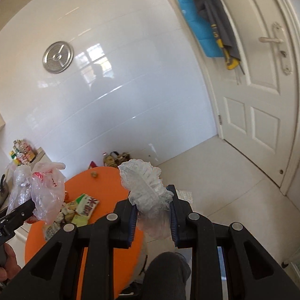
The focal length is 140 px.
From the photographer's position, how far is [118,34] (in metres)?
0.78

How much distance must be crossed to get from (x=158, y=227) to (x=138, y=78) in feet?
3.50

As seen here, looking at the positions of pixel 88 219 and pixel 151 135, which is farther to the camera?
pixel 151 135

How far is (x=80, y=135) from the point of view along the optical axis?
110.5cm

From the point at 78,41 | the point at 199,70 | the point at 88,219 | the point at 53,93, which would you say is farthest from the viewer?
the point at 199,70

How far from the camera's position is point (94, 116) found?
1060mm

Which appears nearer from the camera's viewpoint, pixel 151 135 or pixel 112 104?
pixel 112 104

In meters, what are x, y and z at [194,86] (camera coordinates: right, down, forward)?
(0.366, -0.527, 1.080)

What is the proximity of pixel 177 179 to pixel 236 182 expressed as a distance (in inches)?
18.86

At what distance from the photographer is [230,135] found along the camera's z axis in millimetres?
1131

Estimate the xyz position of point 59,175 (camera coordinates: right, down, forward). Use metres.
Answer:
(-0.113, 0.031, 0.151)

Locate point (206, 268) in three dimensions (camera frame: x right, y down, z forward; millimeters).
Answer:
(23, 47, 39)

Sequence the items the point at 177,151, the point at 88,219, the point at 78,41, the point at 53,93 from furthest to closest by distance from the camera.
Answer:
1. the point at 177,151
2. the point at 53,93
3. the point at 78,41
4. the point at 88,219

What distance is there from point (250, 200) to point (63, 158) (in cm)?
153.0

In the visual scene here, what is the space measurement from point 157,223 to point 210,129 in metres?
1.38

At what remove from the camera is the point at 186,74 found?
1.02 m

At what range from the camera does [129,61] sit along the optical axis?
90.8 cm

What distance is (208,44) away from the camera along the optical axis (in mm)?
641

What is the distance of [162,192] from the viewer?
10.4cm

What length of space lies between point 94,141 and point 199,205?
960 mm

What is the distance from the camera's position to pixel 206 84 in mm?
1061

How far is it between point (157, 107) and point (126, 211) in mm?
1101

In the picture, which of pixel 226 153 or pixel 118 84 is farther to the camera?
pixel 226 153
